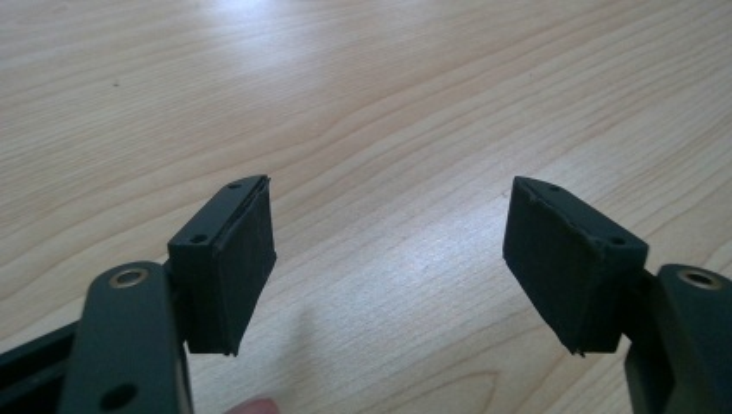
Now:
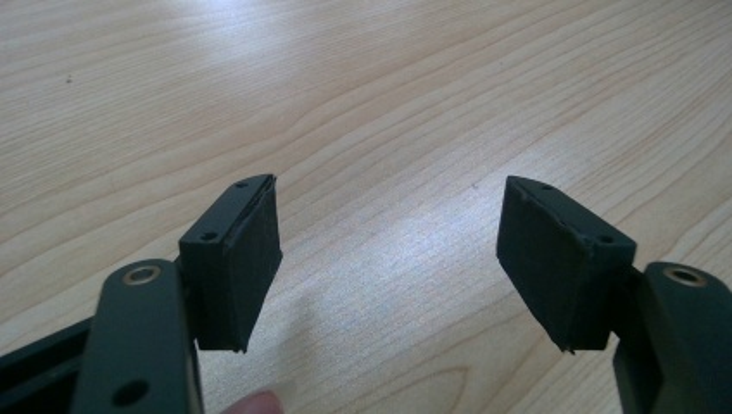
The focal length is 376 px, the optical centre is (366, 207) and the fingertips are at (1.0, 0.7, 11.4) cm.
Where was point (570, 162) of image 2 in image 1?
[600, 174]
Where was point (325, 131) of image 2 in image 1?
[358, 138]
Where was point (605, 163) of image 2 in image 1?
[635, 175]
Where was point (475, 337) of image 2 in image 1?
[505, 342]
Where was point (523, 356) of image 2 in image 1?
[554, 363]
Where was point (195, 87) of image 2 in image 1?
[234, 92]
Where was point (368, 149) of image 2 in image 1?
[400, 155]
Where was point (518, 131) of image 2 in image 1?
[548, 142]
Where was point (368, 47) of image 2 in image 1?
[400, 57]
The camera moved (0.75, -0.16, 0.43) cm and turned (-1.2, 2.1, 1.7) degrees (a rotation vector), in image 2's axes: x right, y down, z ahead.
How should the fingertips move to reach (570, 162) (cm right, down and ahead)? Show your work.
Match in image 1: (600, 174)
Lens distortion: small
Corrected for the turn = (600, 174) rotated by (1.2, -2.1, -1.7) degrees = (581, 160)
Disparity in x = 581 - 570 = 11 px
Pixels from centre = 581 - 366 = 215 px
Depth = (focal length * move right - pixels from centre * move ahead) / disparity = (376 * 0.75 - 215 * 0.43) / 11 = (282 - 92.45) / 11 = 189.55 / 11 = 17.2 cm
Right of the camera = (x - centre x) * depth / focal length = (570 - 366) * 17.2 / 376 = 9.3 cm
Down from the camera = (y - centre y) * depth / focal length = (162 - 207) * 17.2 / 376 = -2.1 cm
Offset = (right, down, depth) - fingertips = (9.3, -2.1, 17.2) - (1.0, 0.7, 11.4) = (8.3, -2.8, 5.8) cm
Is that point where the fingertips would close? no
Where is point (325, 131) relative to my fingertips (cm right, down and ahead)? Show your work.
Match in image 1: (358, 138)
Lens distortion: small
Corrected for the turn = (358, 138) rotated by (1.2, -2.1, -1.7) degrees = (342, 130)
Disparity in x = 342 - 325 = 17 px
Pixels from centre = 342 - 366 = -24 px
Depth = (focal length * move right - pixels from centre * move ahead) / disparity = (376 * 0.75 - (-24) * 0.43) / 17 = (282 - (-10.32)) / 17 = 292.32 / 17 = 17.2 cm
Right of the camera = (x - centre x) * depth / focal length = (325 - 366) * 17.2 / 376 = -1.9 cm
Down from the camera = (y - centre y) * depth / focal length = (131 - 207) * 17.2 / 376 = -3.5 cm
Offset = (right, down, depth) - fingertips = (-1.9, -3.5, 17.2) - (1.0, 0.7, 11.4) = (-2.9, -4.2, 5.8) cm
Is that point where the fingertips would close? no
